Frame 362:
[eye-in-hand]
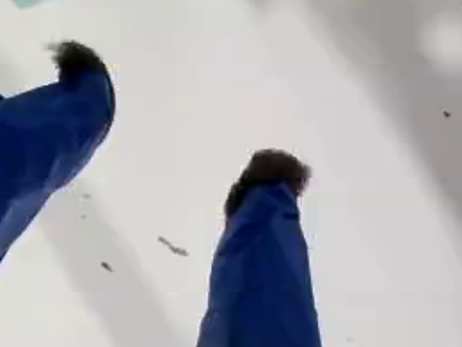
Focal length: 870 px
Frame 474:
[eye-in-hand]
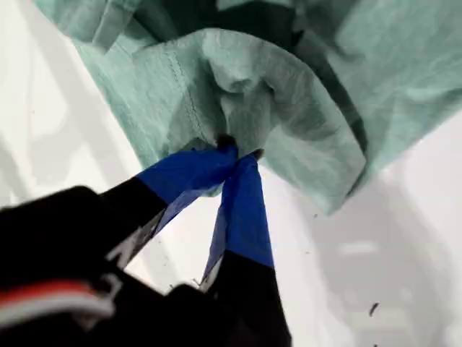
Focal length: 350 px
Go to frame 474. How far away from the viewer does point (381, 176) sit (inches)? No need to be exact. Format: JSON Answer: {"answer_in": 8}
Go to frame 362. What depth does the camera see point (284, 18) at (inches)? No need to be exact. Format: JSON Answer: {"answer_in": 9}
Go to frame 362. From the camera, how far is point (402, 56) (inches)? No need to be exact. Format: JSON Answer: {"answer_in": 9}
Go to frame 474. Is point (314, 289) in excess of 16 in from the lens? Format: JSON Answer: {"answer": false}
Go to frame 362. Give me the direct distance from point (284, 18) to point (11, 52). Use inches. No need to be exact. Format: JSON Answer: {"answer_in": 4}
